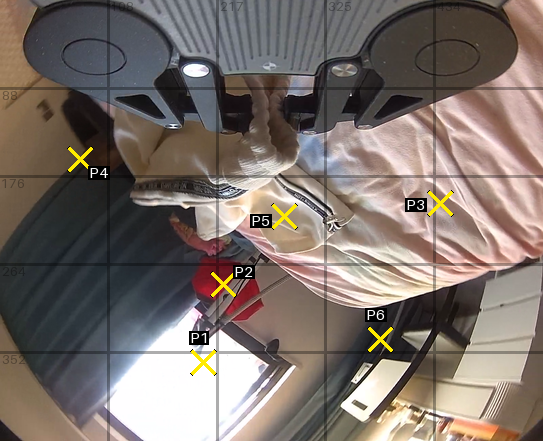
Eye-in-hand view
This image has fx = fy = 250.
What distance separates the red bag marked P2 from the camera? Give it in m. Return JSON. {"result_m": 1.30}
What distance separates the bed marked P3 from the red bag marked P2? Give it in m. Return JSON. {"result_m": 1.23}
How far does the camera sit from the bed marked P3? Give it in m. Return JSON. {"result_m": 0.23}
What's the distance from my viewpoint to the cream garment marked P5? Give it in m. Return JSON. {"result_m": 0.46}
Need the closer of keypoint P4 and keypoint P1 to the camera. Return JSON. {"result": "keypoint P1"}
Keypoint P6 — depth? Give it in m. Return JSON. {"result_m": 1.46}
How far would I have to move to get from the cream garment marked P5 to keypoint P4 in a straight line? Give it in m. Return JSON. {"result_m": 2.14}
